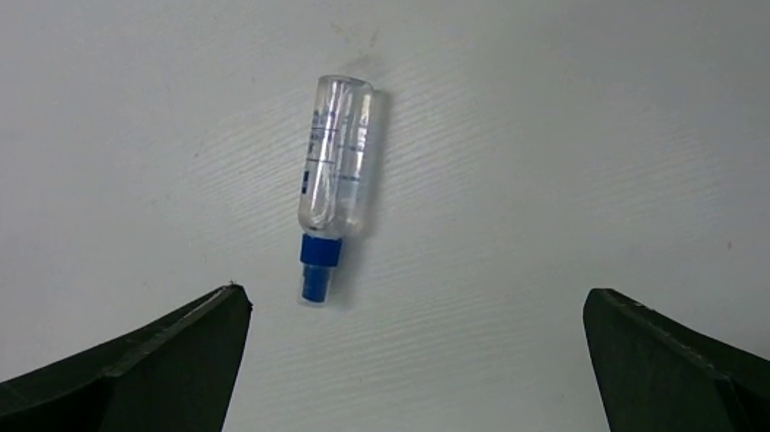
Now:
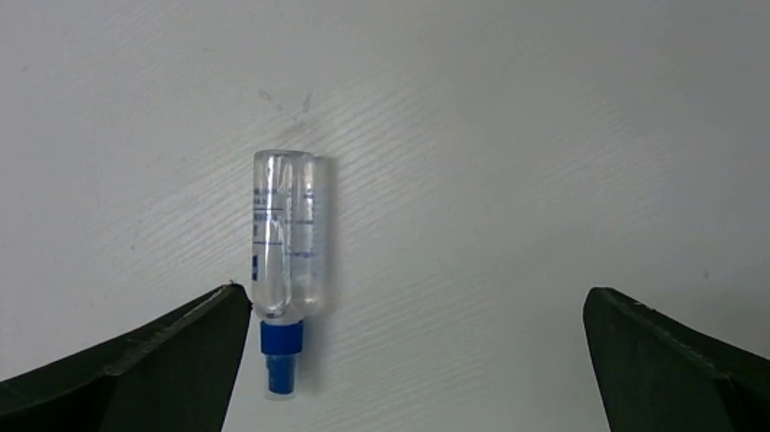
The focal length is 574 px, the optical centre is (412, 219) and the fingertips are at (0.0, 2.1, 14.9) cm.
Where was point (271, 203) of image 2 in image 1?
[329, 124]
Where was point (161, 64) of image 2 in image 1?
out of view
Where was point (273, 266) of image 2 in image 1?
[322, 182]
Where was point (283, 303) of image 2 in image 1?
[326, 219]
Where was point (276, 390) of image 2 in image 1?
[308, 297]
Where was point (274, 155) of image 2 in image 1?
[337, 81]
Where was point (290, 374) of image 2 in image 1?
[323, 285]
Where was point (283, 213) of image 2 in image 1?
[338, 136]
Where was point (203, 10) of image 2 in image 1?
out of view
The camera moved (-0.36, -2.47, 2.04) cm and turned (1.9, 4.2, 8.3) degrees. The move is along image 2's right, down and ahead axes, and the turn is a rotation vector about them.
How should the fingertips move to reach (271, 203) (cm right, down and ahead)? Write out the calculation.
In image 1: (329, 124)
Lens distortion: small
With the camera's turn undone = (329, 124) rotated by (-1.9, -4.2, -8.3) degrees = (274, 158)
Parallax in y = 158 − 203 = -45 px
Pixels from centre = 158 − 219 = -61 px
Depth = (focal length × move down − pixels from centre × move ahead) / parallax = (574 × (-2.47) − (-61) × 2.04) / (-45) = (-1417.78 − (-124.44)) / (-45) = -1293.34 / (-45) = 28.7 cm
Right of the camera = (x − centre x) × depth / focal length = (271 − 412) × 28.7 / 574 = -7.0 cm
Down from the camera = (y − centre y) × depth / focal length = (203 − 219) × 28.7 / 574 = -0.8 cm
Offset = (right, down, depth) − fingertips = (-7.0, -0.8, 28.7) − (0.0, 2.1, 14.9) = (-7.0, -2.9, 13.8) cm
Between the fingers? no
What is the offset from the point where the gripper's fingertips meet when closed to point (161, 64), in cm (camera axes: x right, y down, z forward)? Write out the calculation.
In image 1: out of view, so can't triangulate
Depth ≈ 34.0 cm
Right of the camera ≈ -15.0 cm
Down from the camera ≈ -9.3 cm
Offset = (right, down, depth) − fingertips = (-15.0, -9.3, 34.0) − (0.0, 2.1, 14.9) = (-15.0, -11.4, 19.1) cm
Between the fingers? no
